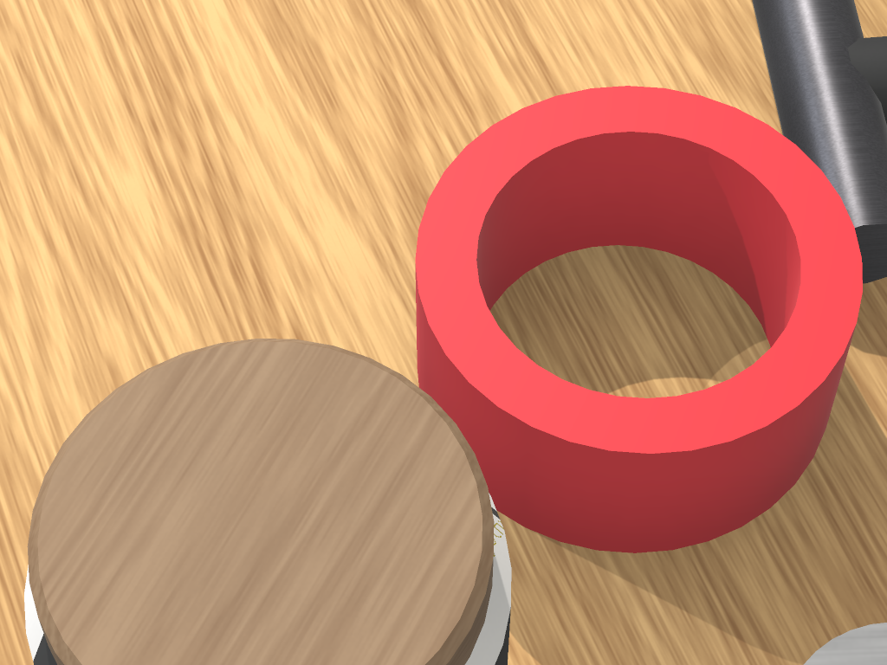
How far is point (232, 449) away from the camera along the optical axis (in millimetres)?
379

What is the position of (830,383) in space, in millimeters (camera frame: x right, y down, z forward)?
(89, 12, 503)

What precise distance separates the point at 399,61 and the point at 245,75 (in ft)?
0.14

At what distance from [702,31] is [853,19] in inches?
1.81

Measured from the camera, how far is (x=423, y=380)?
53.4 cm

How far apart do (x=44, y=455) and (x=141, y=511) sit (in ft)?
0.56

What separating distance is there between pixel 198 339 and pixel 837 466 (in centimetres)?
16.3

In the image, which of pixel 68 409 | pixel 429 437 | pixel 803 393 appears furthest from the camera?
pixel 68 409

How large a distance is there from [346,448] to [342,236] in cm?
20.0

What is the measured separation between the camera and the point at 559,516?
51.5cm

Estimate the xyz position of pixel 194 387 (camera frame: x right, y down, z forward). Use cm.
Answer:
(-4.4, 1.0, 38.6)

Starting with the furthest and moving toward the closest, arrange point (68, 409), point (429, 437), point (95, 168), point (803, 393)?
point (95, 168) > point (68, 409) > point (803, 393) > point (429, 437)

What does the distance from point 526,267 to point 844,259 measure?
0.09 meters

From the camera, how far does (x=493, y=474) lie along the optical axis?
517mm

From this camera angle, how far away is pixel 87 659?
0.36m

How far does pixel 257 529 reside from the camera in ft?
1.22

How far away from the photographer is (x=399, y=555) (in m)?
0.37

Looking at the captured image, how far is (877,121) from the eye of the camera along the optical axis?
565 mm

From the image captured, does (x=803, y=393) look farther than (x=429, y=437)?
Yes

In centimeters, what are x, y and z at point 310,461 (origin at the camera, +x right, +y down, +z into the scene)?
(-2.3, 2.2, 37.8)

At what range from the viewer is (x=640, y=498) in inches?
19.72

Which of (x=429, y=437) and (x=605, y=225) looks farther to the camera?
(x=605, y=225)
